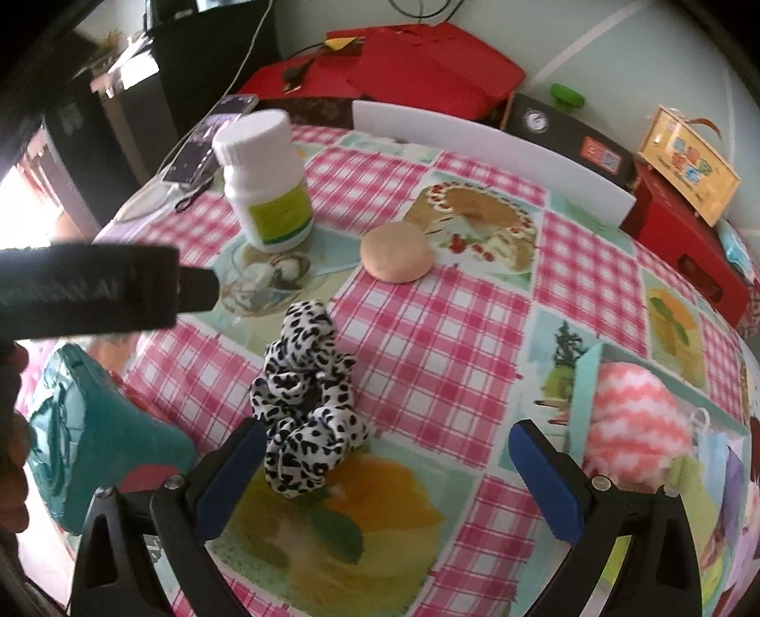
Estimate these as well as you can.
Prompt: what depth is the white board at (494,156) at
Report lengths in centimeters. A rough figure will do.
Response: That's 29 centimeters.

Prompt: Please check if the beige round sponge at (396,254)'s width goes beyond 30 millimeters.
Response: Yes.

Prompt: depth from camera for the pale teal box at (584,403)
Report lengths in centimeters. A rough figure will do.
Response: 13 centimeters from the camera.

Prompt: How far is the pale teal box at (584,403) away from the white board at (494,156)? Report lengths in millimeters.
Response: Somewhere around 304 millimeters.

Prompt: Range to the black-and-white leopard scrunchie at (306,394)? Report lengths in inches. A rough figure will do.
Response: 5 inches or so.

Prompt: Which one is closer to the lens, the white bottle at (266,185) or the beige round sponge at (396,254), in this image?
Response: The white bottle is closer.

